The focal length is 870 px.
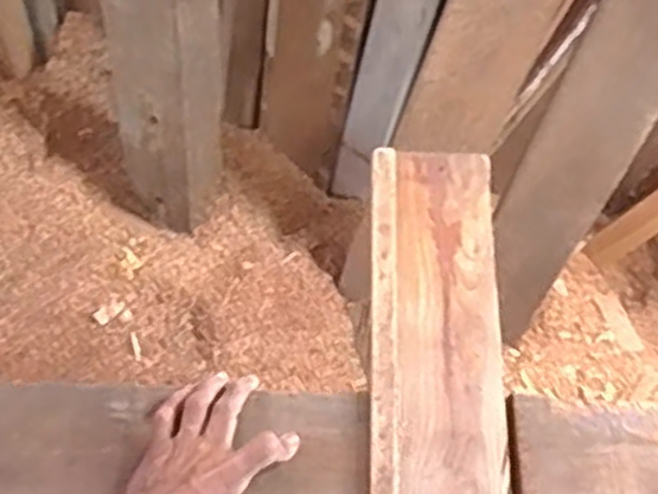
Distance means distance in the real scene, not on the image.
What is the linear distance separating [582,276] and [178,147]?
673mm

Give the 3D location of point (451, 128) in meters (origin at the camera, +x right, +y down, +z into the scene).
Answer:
(0.154, -0.149, 1.098)

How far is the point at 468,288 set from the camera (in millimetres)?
807

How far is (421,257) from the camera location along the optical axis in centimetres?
82.3

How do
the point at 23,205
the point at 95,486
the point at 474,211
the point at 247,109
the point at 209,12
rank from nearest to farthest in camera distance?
1. the point at 95,486
2. the point at 474,211
3. the point at 209,12
4. the point at 23,205
5. the point at 247,109

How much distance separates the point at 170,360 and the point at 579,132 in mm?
606

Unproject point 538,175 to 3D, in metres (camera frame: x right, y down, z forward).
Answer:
(0.273, -0.093, 1.126)

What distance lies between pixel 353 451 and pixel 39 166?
64.6cm

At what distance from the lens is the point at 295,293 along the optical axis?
4.077 ft

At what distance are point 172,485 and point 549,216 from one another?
0.664 meters

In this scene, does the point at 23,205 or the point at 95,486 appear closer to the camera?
the point at 95,486

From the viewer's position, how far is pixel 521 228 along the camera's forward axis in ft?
3.861

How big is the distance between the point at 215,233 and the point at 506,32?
19.13 inches

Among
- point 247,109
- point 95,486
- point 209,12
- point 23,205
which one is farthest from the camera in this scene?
point 247,109

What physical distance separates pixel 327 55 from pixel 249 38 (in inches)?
4.53

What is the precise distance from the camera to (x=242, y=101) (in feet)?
4.239

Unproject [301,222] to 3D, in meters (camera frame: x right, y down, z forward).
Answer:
(-0.040, -0.037, 1.300)

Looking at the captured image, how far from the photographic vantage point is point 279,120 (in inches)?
51.62

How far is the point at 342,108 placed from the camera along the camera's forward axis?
50.28 inches

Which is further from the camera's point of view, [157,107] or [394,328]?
[157,107]

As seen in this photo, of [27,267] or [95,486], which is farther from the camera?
[27,267]

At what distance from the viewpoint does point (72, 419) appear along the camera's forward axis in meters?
0.745

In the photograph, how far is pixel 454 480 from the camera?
2.381 feet
